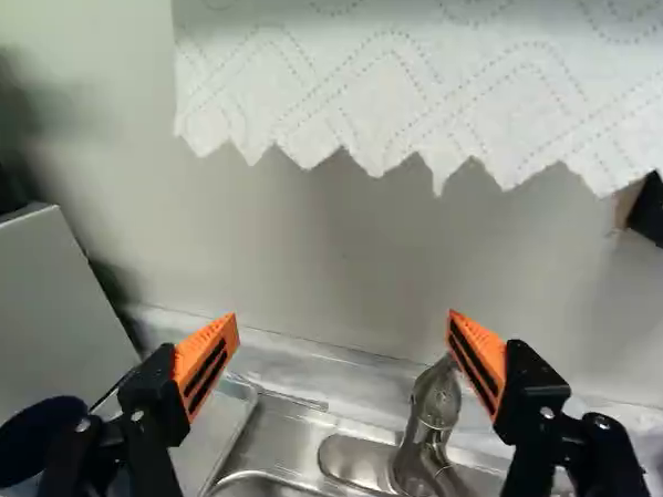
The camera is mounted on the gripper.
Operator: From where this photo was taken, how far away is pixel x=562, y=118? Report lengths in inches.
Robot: Roughly 2.9 inches.
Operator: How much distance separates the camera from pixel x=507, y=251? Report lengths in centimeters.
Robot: Roughly 27.7 centimeters.
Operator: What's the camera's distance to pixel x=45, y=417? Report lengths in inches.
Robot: Roughly 10.5 inches.
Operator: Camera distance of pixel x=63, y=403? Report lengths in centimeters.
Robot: Roughly 27.0 centimeters.
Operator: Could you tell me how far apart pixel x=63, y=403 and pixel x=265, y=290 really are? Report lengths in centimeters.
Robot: Roughly 24.5 centimeters.
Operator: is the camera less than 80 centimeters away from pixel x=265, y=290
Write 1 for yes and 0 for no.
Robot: 1
